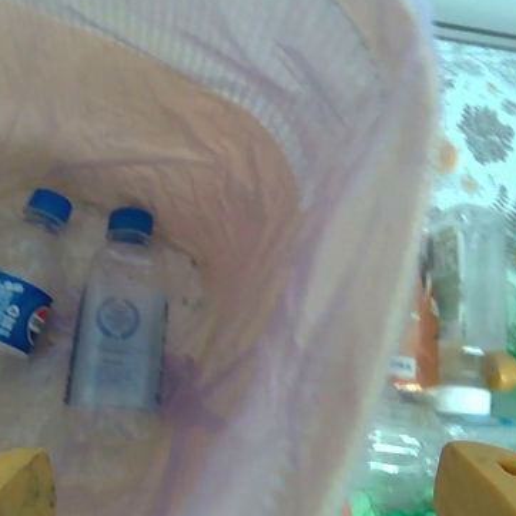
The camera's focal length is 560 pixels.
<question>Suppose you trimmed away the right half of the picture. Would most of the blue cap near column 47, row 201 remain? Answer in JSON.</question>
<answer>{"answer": "yes"}</answer>
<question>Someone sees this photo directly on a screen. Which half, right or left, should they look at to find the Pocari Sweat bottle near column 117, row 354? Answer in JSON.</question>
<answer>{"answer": "left"}</answer>
